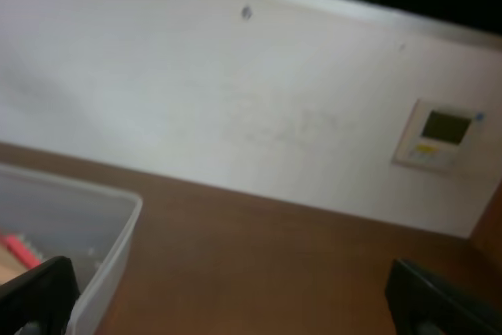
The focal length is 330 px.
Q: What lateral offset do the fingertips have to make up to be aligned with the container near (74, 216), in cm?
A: 18.8 cm left
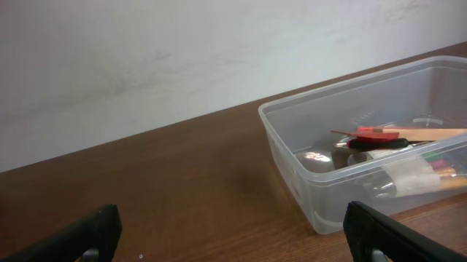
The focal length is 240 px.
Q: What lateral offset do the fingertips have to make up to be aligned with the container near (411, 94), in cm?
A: 29.6 cm right
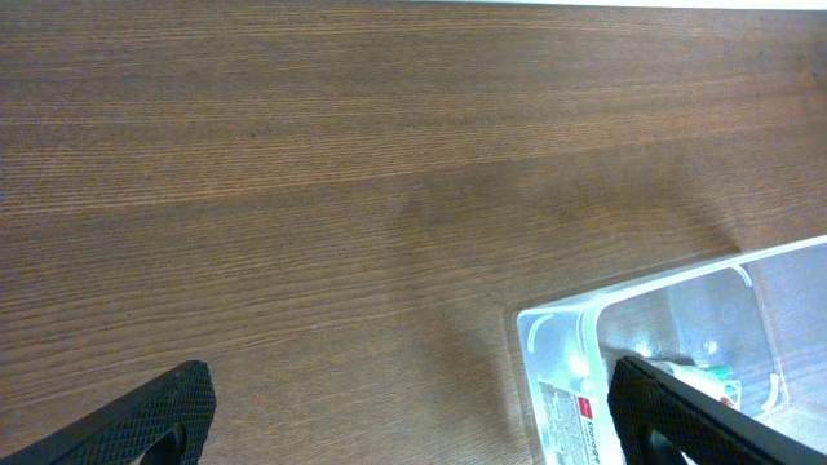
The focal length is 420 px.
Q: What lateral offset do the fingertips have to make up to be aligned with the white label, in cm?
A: 10.3 cm right
